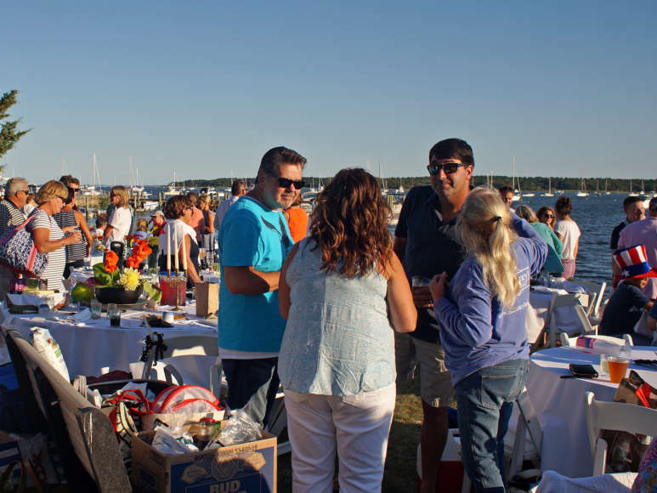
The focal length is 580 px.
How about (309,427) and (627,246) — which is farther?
(627,246)

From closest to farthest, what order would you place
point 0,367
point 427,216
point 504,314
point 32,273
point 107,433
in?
1. point 107,433
2. point 504,314
3. point 427,216
4. point 0,367
5. point 32,273

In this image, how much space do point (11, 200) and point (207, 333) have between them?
3866 millimetres

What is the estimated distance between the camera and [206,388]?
3.72 m

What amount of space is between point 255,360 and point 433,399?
911 millimetres

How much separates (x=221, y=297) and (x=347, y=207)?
38.6 inches

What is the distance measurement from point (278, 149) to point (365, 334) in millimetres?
1078

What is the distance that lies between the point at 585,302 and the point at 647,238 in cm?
149

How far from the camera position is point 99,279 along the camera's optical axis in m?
4.29

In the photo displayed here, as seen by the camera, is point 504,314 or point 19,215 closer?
point 504,314

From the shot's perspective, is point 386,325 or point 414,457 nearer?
point 386,325

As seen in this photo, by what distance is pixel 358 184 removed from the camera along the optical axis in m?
2.09

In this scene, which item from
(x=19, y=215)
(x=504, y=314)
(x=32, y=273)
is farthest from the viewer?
(x=19, y=215)

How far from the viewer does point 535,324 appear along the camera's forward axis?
21.5 feet

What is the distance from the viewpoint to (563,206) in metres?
8.15

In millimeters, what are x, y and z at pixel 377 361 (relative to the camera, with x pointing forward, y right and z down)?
(2083, 177, 414)

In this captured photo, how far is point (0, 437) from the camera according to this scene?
2822mm

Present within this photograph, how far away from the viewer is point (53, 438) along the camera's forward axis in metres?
2.73

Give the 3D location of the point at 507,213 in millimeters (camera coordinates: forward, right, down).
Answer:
(2482, 770, -140)

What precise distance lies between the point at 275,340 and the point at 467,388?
0.88 m

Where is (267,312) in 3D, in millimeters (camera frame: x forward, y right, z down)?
(2664, -281, 302)

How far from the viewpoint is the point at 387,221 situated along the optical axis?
7.11 feet

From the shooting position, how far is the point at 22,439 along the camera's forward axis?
2.85 metres
